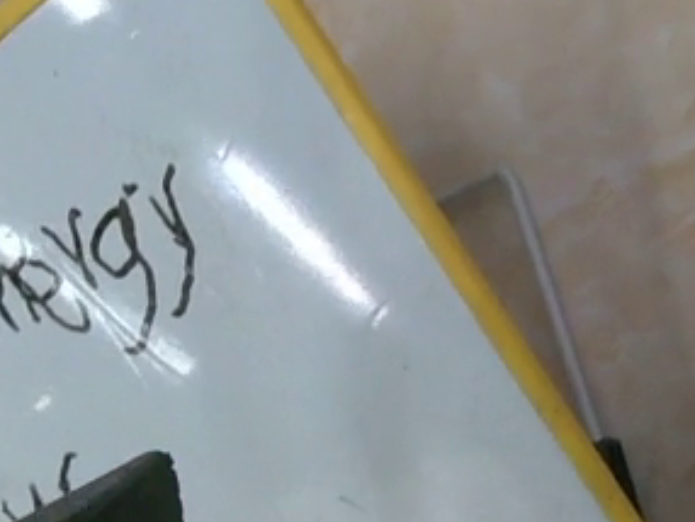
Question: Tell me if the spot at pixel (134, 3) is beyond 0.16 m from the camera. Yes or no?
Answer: yes

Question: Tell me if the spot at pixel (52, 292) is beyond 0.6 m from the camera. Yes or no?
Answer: no

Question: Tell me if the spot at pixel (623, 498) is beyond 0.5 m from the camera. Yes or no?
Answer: no

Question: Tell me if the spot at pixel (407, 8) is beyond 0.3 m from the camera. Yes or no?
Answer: yes

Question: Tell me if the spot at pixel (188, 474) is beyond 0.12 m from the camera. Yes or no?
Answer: yes

